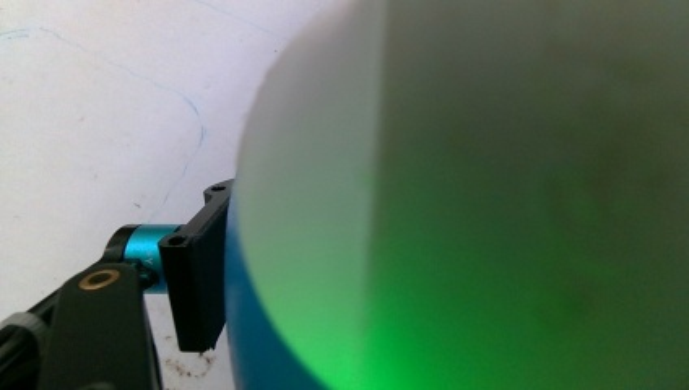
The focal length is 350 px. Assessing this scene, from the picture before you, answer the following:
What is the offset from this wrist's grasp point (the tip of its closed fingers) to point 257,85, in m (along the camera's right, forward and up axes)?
(-0.069, 0.127, 0.082)

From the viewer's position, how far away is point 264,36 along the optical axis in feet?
0.83

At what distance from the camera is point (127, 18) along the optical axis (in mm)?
255

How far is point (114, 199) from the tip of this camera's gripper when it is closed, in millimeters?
182

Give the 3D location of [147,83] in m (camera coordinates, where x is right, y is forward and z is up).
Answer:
(-0.135, 0.239, 0.076)

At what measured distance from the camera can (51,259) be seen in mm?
204

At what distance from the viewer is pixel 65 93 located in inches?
9.27

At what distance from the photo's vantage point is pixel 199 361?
190 millimetres

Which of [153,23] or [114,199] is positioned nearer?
[114,199]

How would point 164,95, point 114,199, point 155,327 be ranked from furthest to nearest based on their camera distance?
point 164,95, point 114,199, point 155,327

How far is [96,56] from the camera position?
0.803 feet

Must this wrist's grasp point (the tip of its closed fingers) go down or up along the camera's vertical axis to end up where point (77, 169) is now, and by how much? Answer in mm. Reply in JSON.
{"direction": "up", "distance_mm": 23}

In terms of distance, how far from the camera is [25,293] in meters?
0.20

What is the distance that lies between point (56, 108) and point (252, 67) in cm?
13.2

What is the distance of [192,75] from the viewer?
9.52 inches

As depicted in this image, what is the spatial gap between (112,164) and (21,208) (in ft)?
0.19

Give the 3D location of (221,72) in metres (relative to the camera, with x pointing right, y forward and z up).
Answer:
(-0.085, 0.243, 0.085)

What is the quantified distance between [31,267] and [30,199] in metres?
0.04

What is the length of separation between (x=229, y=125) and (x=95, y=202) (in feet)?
0.31

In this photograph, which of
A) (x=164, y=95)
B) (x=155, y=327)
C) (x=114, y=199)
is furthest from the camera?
(x=164, y=95)

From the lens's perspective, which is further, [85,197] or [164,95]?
[164,95]

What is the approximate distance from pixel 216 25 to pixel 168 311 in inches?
7.76

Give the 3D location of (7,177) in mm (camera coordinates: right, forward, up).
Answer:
(-209, 217, 11)

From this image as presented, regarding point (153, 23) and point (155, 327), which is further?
point (153, 23)

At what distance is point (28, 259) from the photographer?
20.3cm

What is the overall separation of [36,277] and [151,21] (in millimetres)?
185
